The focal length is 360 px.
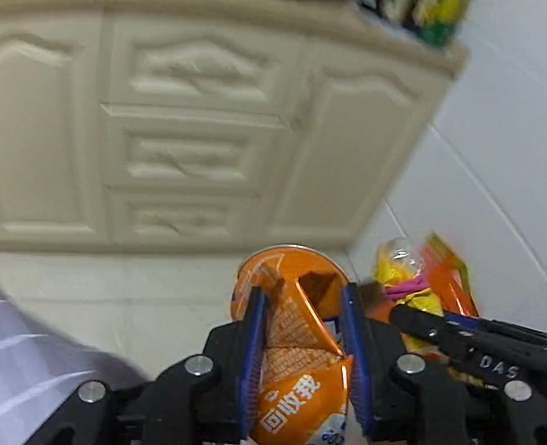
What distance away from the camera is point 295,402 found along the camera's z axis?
0.087 metres

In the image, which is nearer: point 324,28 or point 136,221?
point 324,28

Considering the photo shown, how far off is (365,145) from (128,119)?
608 millimetres

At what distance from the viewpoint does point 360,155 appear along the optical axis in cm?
94.7

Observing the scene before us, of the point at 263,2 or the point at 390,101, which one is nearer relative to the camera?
the point at 263,2

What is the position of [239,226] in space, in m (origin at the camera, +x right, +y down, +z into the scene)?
(-0.101, 0.012, 1.065)

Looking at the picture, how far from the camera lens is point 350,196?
3.529 feet

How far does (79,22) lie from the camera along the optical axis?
0.518 metres

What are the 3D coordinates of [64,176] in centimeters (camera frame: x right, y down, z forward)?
(-52.0, -10.8, 77.0)

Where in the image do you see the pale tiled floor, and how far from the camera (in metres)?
(125,301), 0.969 metres

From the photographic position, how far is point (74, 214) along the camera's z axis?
87.0cm

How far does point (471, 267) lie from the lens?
78.3cm

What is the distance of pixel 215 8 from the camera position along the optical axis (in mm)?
575

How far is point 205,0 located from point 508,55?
0.668 m

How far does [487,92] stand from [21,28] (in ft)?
3.370

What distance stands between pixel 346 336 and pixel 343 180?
0.940 metres

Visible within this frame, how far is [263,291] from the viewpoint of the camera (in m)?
0.113

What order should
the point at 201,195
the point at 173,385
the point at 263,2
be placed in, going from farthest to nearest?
the point at 201,195
the point at 263,2
the point at 173,385
